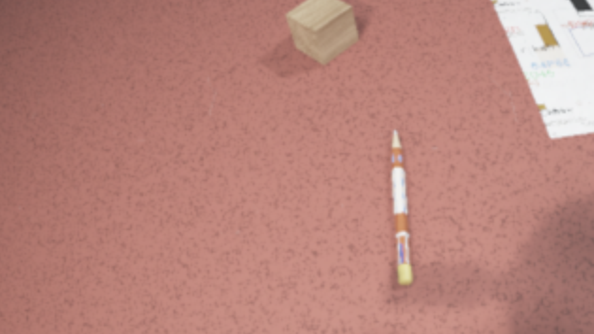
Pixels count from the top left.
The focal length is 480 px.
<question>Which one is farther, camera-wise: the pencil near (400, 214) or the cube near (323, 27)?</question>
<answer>The cube</answer>
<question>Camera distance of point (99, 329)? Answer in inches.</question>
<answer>~12.4 in</answer>
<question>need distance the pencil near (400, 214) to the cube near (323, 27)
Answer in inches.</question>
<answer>~6.6 in</answer>
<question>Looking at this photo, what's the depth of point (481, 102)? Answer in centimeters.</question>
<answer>~33.3 cm</answer>
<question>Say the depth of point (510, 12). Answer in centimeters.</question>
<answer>~38.4 cm</answer>
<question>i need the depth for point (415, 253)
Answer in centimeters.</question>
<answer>~28.1 cm</answer>
